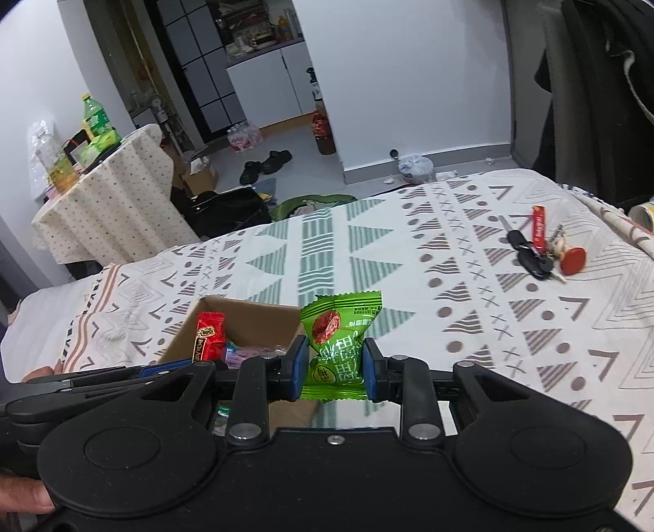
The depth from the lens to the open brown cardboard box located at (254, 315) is 33.1 cm.
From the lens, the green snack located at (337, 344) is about 13.3 cm away.
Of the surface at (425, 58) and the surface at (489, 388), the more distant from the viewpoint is the surface at (425, 58).
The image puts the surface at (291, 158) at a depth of 197.5 cm.
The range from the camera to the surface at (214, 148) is 277.3 cm.
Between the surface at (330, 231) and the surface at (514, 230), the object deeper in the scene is the surface at (330, 231).
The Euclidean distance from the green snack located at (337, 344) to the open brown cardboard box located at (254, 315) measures 22.0 cm.
